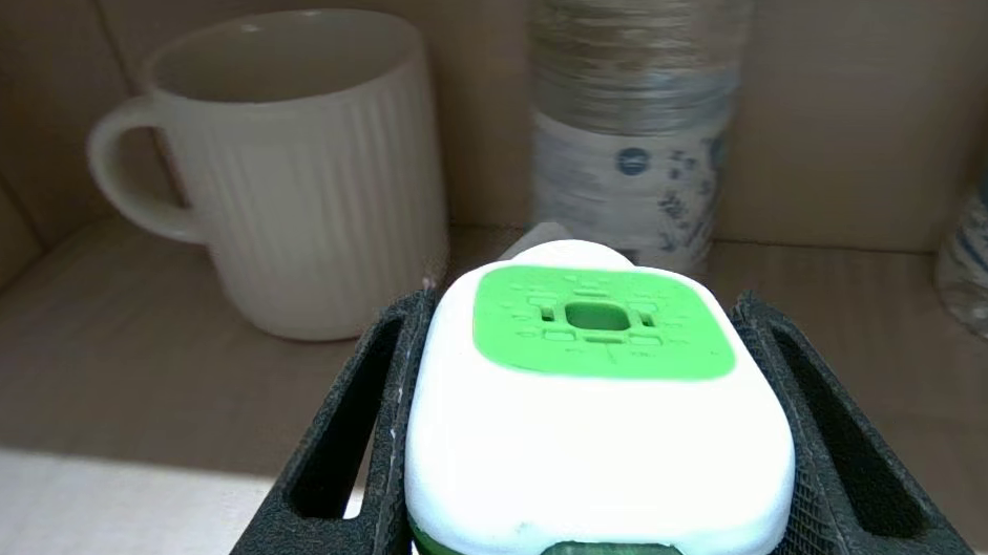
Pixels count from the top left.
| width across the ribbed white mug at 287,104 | 11.7 centimetres |
